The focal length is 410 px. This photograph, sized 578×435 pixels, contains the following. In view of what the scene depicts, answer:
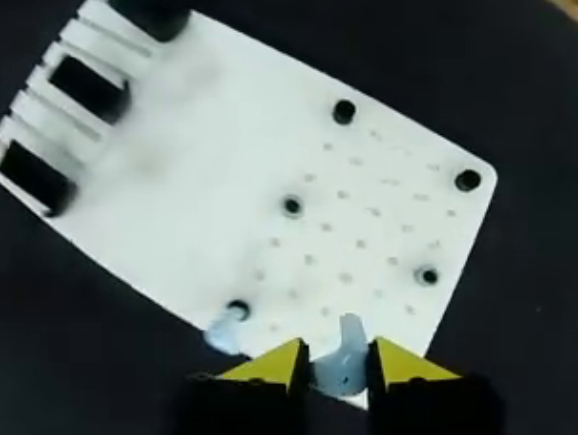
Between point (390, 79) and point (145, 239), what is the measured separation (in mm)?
172

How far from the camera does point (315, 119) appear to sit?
22.2 centimetres

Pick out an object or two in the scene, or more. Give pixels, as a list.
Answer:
- small light blue earbud (348,332)

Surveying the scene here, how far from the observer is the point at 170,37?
217mm

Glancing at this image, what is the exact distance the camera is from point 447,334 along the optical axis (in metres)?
0.21

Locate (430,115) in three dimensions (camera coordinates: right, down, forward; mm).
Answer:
(85, -63, 231)

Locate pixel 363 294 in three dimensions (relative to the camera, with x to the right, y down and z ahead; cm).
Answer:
(3.8, 4.1, 20.8)

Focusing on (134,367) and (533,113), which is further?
(533,113)

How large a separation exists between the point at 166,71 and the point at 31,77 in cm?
11.2

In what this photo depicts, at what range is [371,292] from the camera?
0.21m

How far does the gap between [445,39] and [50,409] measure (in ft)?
1.17

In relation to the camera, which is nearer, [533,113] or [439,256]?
[439,256]

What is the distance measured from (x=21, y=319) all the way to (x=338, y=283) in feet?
0.66

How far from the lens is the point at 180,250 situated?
8.29 inches

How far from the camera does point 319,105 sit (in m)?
0.22

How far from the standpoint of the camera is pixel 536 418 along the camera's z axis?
201 mm

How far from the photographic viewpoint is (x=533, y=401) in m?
0.20
